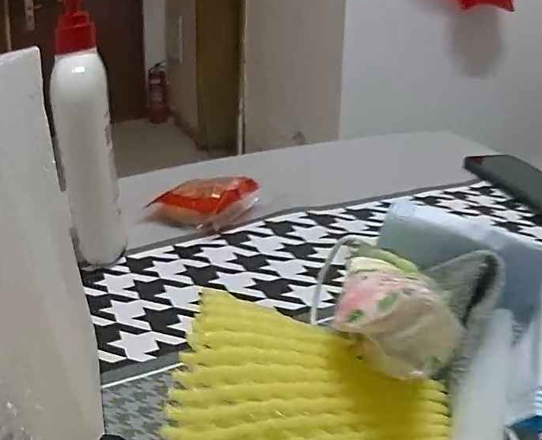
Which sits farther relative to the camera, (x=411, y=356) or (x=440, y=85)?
(x=440, y=85)

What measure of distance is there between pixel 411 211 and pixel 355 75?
1.237m

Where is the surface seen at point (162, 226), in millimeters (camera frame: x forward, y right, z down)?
(381, -87, 4)

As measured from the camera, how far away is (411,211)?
22.2 cm

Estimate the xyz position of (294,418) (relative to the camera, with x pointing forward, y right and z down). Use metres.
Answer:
(0.141, 0.006, 0.061)

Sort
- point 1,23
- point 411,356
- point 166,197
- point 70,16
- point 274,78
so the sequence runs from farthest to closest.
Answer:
point 1,23
point 274,78
point 166,197
point 70,16
point 411,356

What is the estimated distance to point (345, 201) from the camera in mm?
415

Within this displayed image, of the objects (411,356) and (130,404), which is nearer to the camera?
(411,356)

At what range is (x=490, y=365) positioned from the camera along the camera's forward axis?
180 mm

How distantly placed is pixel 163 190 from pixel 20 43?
3.500 metres

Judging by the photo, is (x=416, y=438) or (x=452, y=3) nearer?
(x=416, y=438)

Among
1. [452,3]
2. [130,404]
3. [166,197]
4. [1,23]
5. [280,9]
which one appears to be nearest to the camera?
[130,404]

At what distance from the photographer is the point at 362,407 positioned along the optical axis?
154mm

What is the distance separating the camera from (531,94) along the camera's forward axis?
1662mm

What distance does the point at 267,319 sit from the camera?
16.2cm

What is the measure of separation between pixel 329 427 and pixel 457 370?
0.076 meters

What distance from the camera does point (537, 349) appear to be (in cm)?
17.2

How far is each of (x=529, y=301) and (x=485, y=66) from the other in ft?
5.187

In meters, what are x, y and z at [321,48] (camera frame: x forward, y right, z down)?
(1.443, 0.144, -0.540)

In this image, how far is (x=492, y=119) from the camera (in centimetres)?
163.9

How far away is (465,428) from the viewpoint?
0.527ft

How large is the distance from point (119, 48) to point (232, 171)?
3462 mm

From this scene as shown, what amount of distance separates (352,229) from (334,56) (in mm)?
1133
